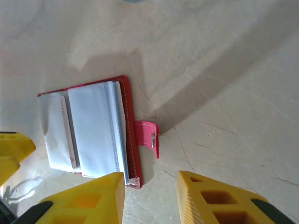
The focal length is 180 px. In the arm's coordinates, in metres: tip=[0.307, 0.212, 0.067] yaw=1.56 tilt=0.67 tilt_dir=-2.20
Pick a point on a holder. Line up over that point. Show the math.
Holder: at (89, 131)
Where the gripper would land: (189, 153)
Offset right in the picture: about -0.102 m
Offset up in the picture: about 0.008 m
Picture right, in the arm's axes = (cos(yaw), sin(yaw)) = (cos(1.56), sin(1.56)) = (0.011, 1.000)
Picture up, in the arm's axes = (-sin(yaw), cos(yaw)) = (-1.000, 0.011)
Move = offset right * picture right + offset up * picture up = -0.102 * (0.011, 1.000) + 0.008 * (-1.000, 0.011) = (-0.009, -0.102) m
New position = tip + move = (0.307, 0.212) + (-0.009, -0.102) = (0.298, 0.110) m
Distance to move = sqrt((-0.009)^2 + (-0.102)^2) = 0.102 m
Already lined up (within 0.02 m)? 0.102 >= 0.02, so no
